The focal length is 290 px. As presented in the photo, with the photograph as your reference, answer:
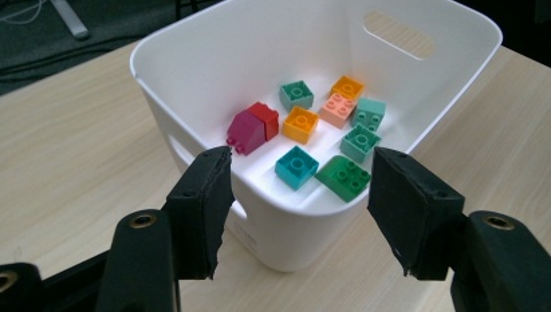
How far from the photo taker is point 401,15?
29.3cm

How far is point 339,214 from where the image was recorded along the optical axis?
14.3 centimetres

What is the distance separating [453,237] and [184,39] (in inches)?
8.61

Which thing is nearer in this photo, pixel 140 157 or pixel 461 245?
pixel 461 245

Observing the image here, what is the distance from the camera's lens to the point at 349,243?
27.8 centimetres

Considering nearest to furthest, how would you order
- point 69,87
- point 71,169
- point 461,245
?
point 461,245
point 71,169
point 69,87

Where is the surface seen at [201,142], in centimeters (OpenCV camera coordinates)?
(-3.9, -0.7, 15.3)

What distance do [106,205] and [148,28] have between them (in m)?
1.496

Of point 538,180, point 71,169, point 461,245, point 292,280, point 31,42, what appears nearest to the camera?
point 461,245

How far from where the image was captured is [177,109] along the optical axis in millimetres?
252

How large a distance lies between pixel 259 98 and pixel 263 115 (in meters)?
0.042

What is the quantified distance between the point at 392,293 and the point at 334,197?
10.0cm

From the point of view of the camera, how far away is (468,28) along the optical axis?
0.837ft

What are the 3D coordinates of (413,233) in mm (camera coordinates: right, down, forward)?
(37, 21, 77)

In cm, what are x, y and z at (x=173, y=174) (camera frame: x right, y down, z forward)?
(-10.8, 2.0, 30.9)

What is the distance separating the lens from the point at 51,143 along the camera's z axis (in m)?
0.323

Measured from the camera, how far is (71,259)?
0.256 meters

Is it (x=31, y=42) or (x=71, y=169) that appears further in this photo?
(x=31, y=42)

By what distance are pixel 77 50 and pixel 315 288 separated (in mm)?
1616

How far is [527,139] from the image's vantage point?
36.6cm

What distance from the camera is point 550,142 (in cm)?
36.5

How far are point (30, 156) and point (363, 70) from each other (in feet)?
1.289

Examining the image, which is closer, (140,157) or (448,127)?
(140,157)
